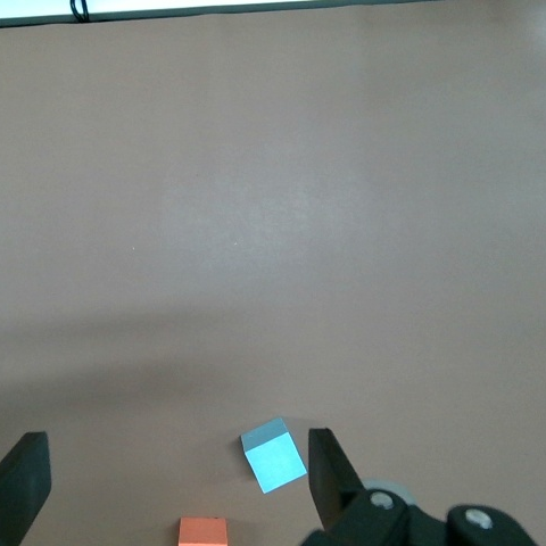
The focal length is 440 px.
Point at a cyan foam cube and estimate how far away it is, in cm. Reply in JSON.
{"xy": [269, 446], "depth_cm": 54.6}
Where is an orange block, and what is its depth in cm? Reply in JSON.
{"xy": [215, 529], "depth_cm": 57.8}
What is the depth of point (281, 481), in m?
0.544
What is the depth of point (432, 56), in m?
0.592
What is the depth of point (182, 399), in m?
0.598
